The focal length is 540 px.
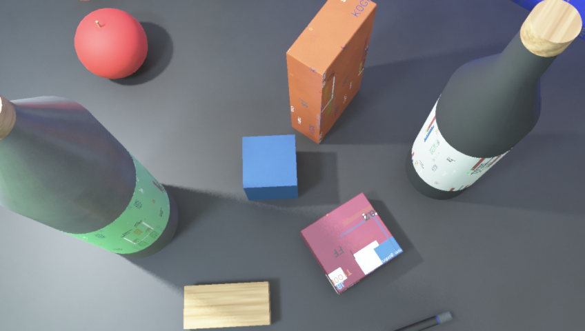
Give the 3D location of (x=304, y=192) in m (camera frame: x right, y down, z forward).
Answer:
(0.014, 0.031, 0.605)

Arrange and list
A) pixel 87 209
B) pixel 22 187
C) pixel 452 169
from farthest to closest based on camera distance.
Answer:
pixel 452 169 → pixel 87 209 → pixel 22 187

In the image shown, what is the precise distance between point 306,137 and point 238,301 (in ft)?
0.66

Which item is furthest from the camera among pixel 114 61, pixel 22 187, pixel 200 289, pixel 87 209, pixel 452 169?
pixel 114 61

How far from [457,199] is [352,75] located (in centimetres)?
18.4

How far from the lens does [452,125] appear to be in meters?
0.43

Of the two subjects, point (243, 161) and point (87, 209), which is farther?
point (243, 161)

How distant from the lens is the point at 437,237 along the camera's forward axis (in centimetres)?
58.7

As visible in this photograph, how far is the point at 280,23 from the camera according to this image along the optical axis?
670 millimetres

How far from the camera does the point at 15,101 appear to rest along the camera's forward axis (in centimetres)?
34.2

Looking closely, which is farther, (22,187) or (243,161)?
(243,161)

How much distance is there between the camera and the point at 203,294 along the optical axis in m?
0.55

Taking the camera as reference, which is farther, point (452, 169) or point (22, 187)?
point (452, 169)

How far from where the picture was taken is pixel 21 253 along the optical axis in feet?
1.95

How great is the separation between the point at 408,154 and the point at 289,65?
20.1cm

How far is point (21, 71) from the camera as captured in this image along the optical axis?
2.167 feet

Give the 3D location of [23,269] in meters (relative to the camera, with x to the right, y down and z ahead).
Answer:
(-0.294, 0.114, 0.588)

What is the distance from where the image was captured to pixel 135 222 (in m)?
0.48

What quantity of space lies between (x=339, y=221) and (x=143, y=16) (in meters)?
0.36

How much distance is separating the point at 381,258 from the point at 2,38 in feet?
1.76

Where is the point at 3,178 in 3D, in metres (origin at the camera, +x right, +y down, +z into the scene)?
(-0.184, 0.008, 0.342)

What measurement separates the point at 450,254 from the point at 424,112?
0.549ft

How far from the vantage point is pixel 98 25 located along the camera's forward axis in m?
0.59
